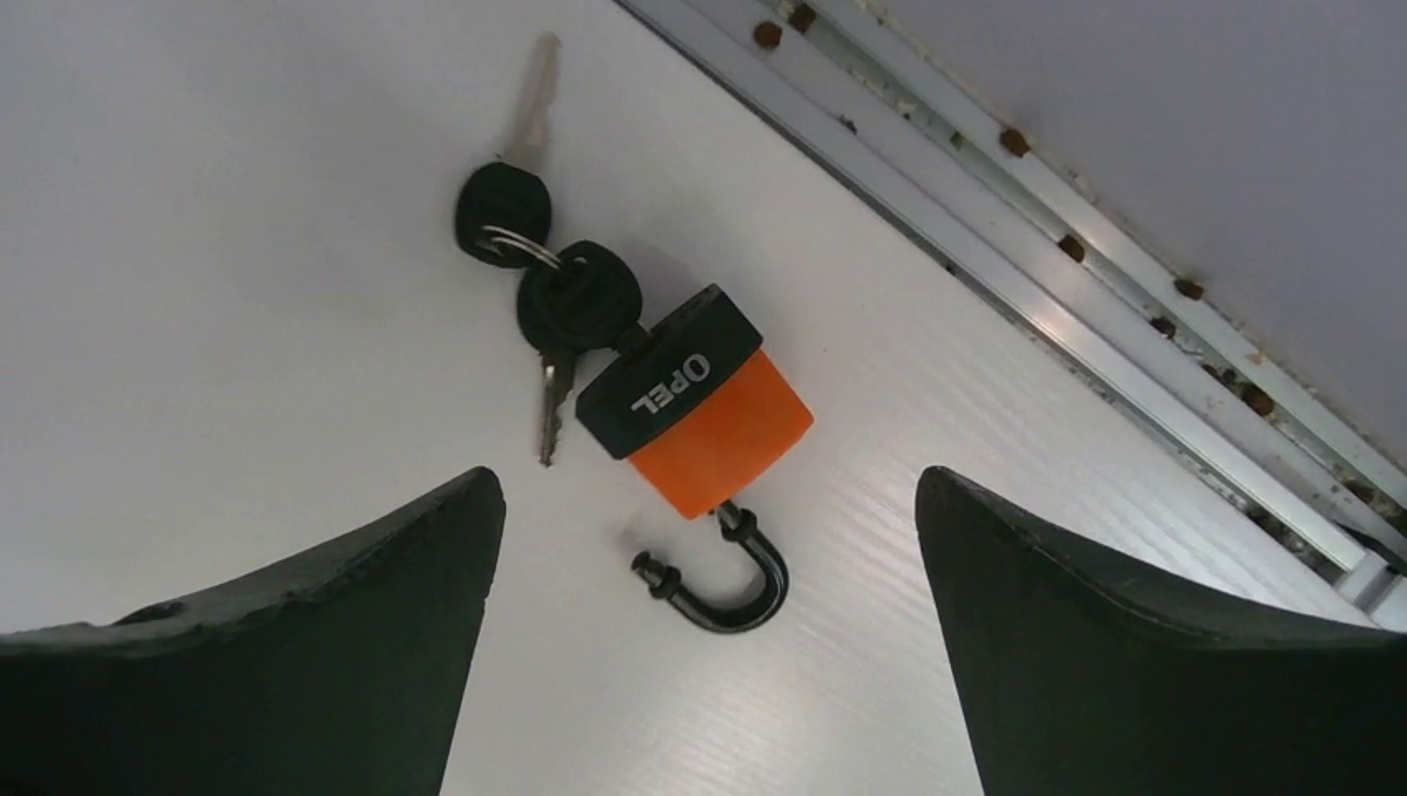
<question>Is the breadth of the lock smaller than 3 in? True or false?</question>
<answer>true</answer>
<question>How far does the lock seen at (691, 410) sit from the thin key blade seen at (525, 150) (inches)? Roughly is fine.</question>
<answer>3 in</answer>
